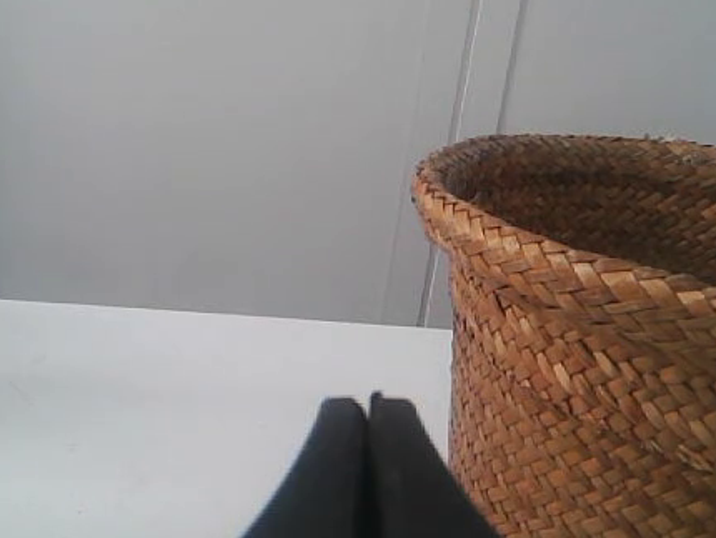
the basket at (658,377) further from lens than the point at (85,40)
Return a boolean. false
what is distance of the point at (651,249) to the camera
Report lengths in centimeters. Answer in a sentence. Along the camera's viewing axis, the point at (651,249) is 45.1 cm out.
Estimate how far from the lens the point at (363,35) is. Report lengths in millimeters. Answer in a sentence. From the lens, the point at (363,35) is about 1078 mm away.
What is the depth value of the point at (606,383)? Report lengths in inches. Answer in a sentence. The distance from the camera to the point at (606,383) is 10.0 in.
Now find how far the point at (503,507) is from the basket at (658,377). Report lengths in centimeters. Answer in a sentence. distance from the basket at (658,377) to the point at (503,507) is roughly 9.3 cm
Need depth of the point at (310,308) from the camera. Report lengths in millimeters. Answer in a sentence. The point at (310,308) sits 1189 mm from the camera.
